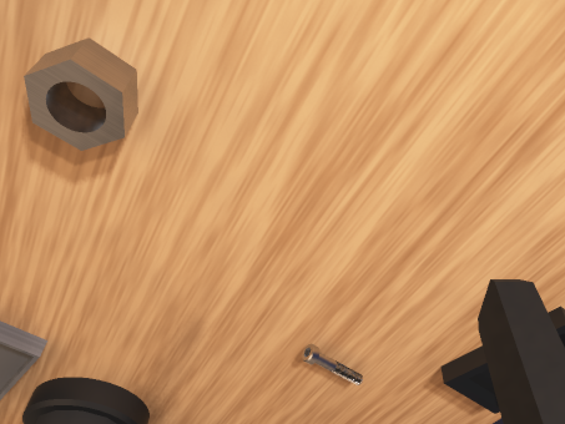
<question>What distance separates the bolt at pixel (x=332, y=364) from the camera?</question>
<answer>I'd say 35.9 cm.</answer>
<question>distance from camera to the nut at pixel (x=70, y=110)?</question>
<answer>I'd estimate 23.7 cm.</answer>
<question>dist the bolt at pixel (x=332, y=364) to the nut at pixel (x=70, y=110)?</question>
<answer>I'd say 22.8 cm.</answer>
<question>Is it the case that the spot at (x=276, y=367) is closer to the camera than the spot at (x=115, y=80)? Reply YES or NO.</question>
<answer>NO</answer>
